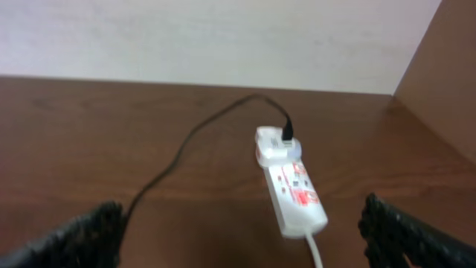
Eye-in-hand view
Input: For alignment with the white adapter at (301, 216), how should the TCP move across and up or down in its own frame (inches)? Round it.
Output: Right 3 in / down 6 in
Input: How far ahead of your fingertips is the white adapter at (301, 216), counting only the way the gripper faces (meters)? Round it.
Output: 0.17 m
